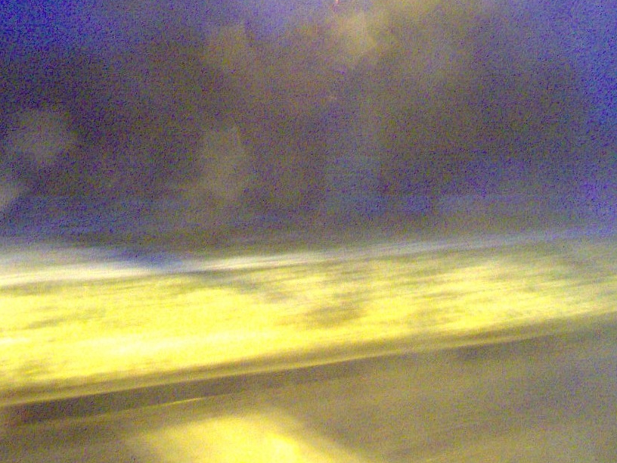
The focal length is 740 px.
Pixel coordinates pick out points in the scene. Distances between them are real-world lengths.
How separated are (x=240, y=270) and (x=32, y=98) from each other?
15270 mm

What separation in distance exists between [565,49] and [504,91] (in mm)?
2902

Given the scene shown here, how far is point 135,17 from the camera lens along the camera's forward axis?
1659 centimetres

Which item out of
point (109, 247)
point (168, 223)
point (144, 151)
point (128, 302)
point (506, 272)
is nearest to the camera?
point (128, 302)

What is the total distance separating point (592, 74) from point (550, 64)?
215 cm

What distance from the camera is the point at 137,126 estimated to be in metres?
17.4

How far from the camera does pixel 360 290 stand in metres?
8.89

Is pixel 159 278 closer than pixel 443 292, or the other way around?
pixel 443 292

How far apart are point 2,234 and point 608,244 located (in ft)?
44.1

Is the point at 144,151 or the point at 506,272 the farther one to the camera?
the point at 144,151

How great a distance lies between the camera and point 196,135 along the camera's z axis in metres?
18.5

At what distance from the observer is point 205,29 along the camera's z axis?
1754cm

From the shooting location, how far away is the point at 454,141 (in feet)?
95.8

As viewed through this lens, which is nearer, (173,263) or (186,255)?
(173,263)

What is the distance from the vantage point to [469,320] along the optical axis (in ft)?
24.1

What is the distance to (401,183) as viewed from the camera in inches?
809

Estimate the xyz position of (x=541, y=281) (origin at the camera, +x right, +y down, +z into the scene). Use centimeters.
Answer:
(330, 68, 1055)

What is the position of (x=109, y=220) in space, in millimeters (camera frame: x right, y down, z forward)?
(-6050, -351, 22769)

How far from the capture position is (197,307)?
26.4 feet

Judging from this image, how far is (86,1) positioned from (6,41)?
278 inches

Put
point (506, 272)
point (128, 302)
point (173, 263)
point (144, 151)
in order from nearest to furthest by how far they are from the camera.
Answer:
point (128, 302), point (506, 272), point (173, 263), point (144, 151)

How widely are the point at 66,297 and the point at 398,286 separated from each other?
4.10 metres

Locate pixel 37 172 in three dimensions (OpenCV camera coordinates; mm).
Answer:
(-24132, -5074, 66620)
